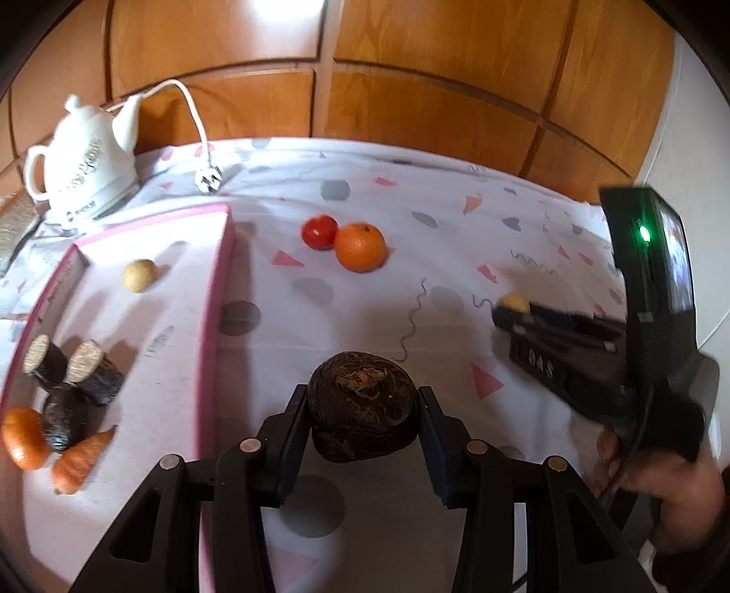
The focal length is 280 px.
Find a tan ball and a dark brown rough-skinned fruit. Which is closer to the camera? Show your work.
Tan ball: pixel (139, 275), depth ≈ 15.7 cm
Dark brown rough-skinned fruit: pixel (363, 411), depth ≈ 9.9 cm
Depths: 9.9 < 15.7
Closer: dark brown rough-skinned fruit
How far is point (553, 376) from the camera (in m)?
0.108
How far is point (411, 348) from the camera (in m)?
0.180
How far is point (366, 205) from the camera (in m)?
0.284
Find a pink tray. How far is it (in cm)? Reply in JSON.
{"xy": [215, 319], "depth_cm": 15.0}
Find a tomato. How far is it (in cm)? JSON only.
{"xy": [320, 231], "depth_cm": 21.8}
